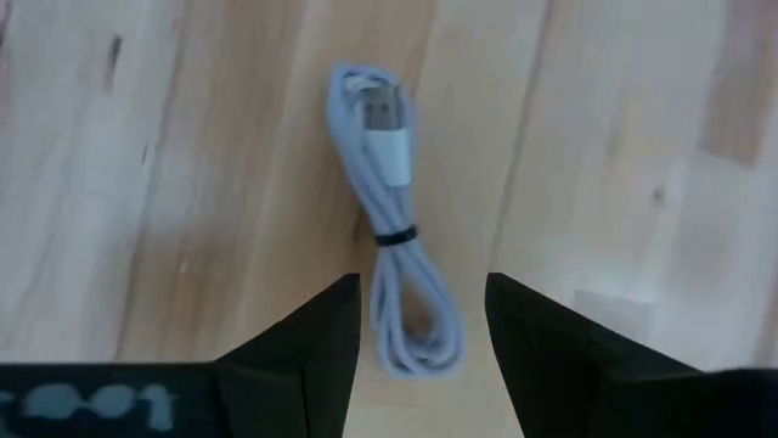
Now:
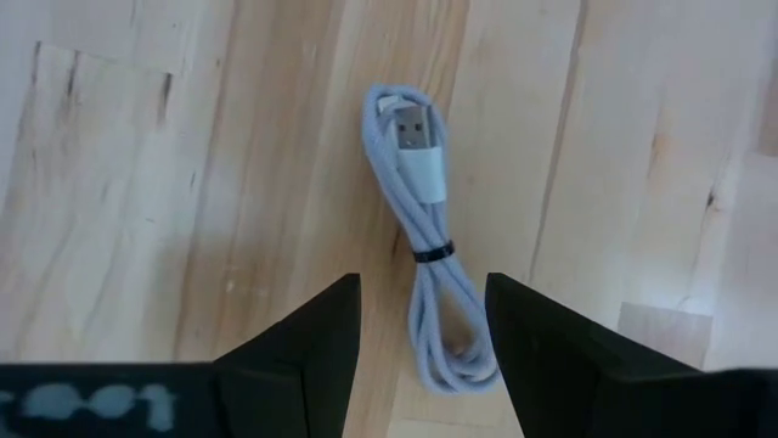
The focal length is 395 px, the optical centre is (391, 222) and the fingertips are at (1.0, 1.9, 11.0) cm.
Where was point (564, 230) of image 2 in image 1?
[523, 219]
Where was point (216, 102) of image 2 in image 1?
[172, 70]
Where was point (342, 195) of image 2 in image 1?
[304, 175]
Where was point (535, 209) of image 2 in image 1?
[496, 199]
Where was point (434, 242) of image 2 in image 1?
[397, 226]
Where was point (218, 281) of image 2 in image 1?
[170, 262]
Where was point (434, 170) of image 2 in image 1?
[400, 153]
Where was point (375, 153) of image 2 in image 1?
[339, 133]
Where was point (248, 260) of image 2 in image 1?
[204, 241]
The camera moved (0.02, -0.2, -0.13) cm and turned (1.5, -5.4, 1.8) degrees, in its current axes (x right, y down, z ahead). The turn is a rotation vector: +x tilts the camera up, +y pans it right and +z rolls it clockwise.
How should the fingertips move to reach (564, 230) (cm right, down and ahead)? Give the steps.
Same point in image 1: (523, 219)
Lens distortion: small
Corrected for the turn = (523, 219) rotated by (-1.5, 5.4, -1.8) degrees = (566, 225)
Parallax in y = 225 - 230 = -5 px, too small to triangulate
Estimated depth ≈ 15.2 cm
Right of the camera = (x - centre x) × depth / focal length = (564 - 391) × 15.2 / 395 = 6.7 cm
Down from the camera = (y - centre y) × depth / focal length = (230 - 222) × 15.2 / 395 = 0.3 cm
From the fingertips = (right, down, depth) - fingertips = (6.7, 0.3, 15.2) - (1.0, 1.9, 11.0) = (5.7, -1.6, 4.2) cm
Would closing now pinch that exact spot? no
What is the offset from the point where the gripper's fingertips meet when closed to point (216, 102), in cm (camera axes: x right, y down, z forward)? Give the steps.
Same point in image 1: (172, 70)
Lens distortion: small
Corrected for the turn = (172, 70) rotated by (-1.5, 5.4, -1.8) degrees = (216, 94)
Parallax in y = 94 - 102 = -8 px, too small to triangulate
Estimated depth ≈ 12.7 cm
Right of the camera = (x - centre x) × depth / focal length = (216 - 391) × 12.7 / 395 = -5.6 cm
Down from the camera = (y - centre y) × depth / focal length = (102 - 222) × 12.7 / 395 = -3.9 cm
From the fingertips = (right, down, depth) - fingertips = (-5.6, -3.9, 12.7) - (1.0, 1.9, 11.0) = (-6.6, -5.8, 1.7) cm
Would closing now pinch that exact spot? no
